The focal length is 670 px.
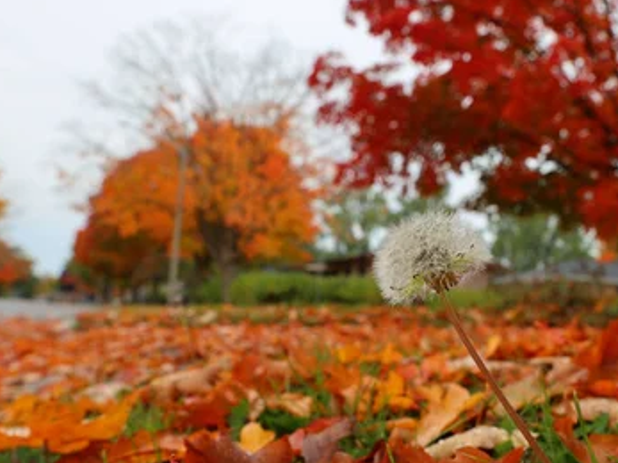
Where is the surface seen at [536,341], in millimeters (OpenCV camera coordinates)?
(628, 302, 1789)

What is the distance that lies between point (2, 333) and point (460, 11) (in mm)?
5364

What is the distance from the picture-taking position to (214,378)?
5.53 ft

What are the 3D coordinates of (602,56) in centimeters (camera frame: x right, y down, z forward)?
(351, -210, 777)

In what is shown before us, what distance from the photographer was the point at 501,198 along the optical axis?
28.4ft

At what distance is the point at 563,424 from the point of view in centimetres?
81

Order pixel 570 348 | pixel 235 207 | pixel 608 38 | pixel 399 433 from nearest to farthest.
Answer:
pixel 399 433 → pixel 570 348 → pixel 608 38 → pixel 235 207

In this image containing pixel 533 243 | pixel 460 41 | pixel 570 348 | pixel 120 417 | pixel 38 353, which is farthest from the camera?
pixel 533 243

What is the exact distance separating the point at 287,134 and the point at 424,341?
19691mm

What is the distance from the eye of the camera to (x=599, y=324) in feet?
15.4

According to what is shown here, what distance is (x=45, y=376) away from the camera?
2878 millimetres

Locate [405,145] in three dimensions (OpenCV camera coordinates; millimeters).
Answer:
(1070, -956, 7429)

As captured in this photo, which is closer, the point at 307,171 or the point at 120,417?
the point at 120,417

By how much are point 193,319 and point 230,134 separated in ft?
55.7

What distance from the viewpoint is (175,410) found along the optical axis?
1.46m

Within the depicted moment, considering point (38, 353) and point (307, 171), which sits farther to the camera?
point (307, 171)

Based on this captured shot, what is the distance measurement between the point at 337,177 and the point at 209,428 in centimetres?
712

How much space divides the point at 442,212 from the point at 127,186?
23.3 metres

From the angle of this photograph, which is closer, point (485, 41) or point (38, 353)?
point (38, 353)

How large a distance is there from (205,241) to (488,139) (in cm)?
1764

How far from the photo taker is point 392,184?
8.06 metres

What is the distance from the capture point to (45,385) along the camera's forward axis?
2.59 meters

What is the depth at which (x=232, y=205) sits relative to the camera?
861 inches
